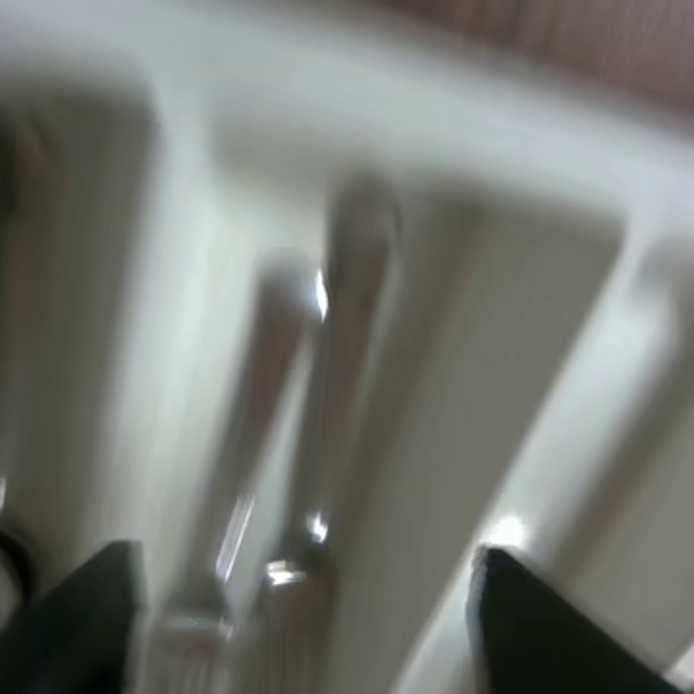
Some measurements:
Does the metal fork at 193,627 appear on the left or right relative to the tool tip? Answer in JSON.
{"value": "left"}

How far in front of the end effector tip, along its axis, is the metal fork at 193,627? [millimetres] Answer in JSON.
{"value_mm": 104}

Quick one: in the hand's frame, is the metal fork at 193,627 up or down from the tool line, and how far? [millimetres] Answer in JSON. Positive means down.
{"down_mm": 131}

